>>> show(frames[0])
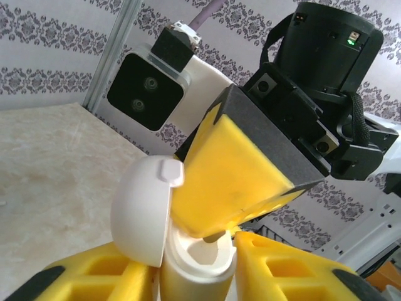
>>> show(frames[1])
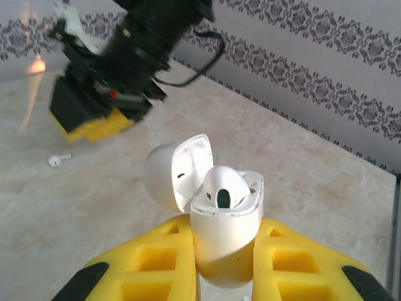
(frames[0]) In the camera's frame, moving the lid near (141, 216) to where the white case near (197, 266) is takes 1.5 centimetres right, 1.4 centimetres down and 0.2 centimetres forward.
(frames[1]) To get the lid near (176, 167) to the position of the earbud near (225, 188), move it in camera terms 1.4 centimetres right, 0.6 centimetres down and 0.2 centimetres back.
